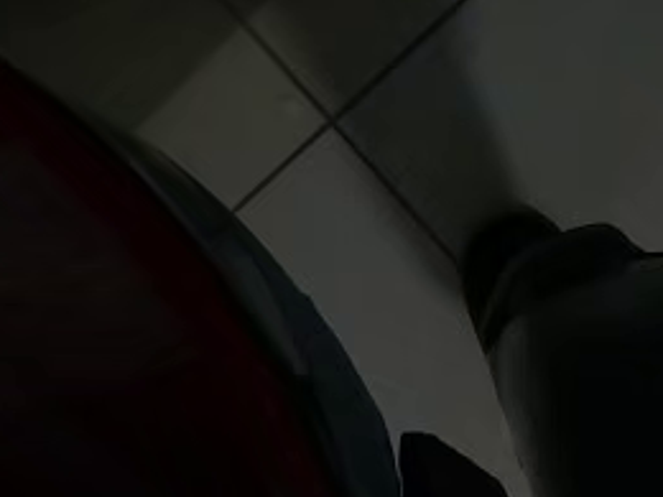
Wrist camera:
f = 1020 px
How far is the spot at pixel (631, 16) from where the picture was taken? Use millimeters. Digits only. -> 616
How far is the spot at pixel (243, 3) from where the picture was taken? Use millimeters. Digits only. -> 627
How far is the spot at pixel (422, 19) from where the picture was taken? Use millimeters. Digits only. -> 625
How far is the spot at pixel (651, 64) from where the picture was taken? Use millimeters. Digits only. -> 620
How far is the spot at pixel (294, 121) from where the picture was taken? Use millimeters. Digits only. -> 639
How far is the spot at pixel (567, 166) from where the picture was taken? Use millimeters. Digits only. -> 633
